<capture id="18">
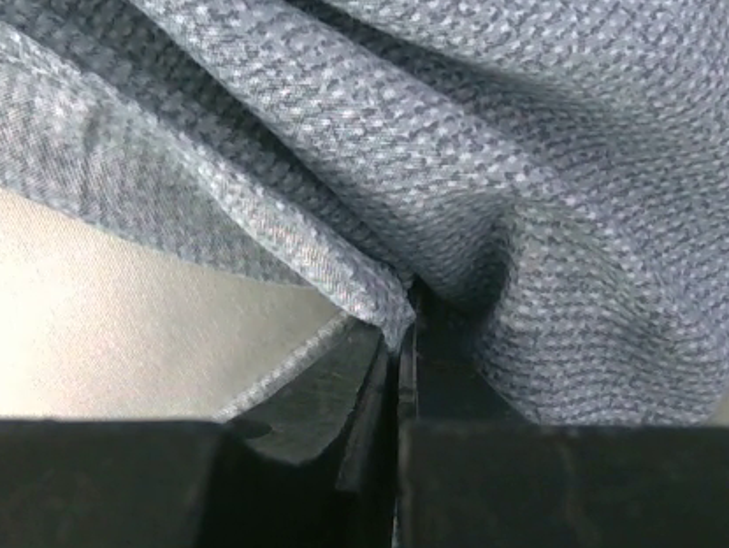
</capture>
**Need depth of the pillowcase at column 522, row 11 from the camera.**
106mm

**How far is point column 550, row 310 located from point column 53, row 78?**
99mm

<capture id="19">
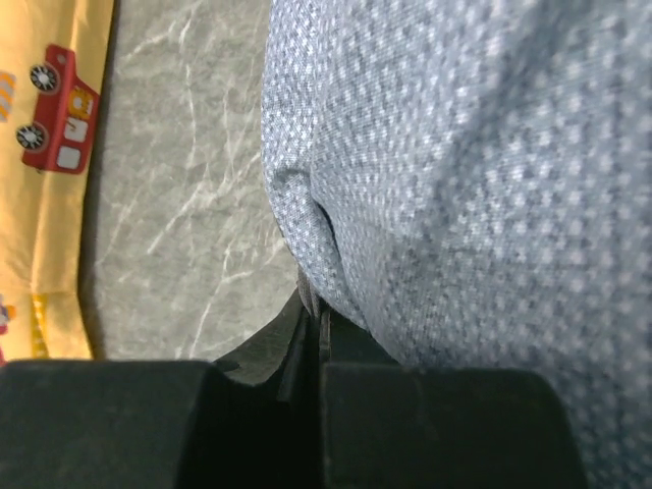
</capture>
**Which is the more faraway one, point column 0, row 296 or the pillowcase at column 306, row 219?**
Point column 0, row 296

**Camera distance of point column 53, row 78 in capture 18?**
125mm

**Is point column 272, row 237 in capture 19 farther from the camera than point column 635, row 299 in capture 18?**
Yep

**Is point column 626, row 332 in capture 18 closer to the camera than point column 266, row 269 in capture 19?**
Yep

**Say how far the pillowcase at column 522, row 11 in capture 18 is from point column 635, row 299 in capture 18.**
57mm

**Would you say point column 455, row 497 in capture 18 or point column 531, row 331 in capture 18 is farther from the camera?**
Point column 531, row 331 in capture 18

